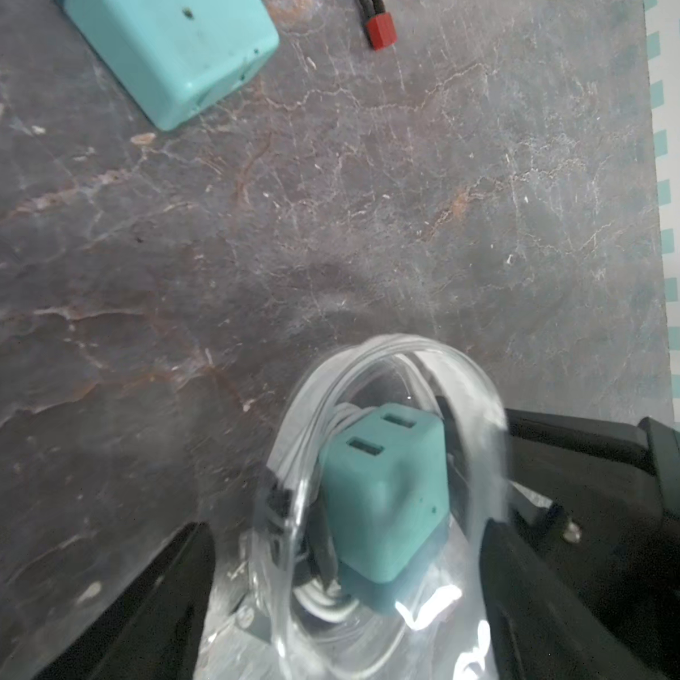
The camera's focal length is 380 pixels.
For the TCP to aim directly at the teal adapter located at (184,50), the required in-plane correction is 1.5 in left and 4.1 in up.
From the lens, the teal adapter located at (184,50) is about 3.6 in away.
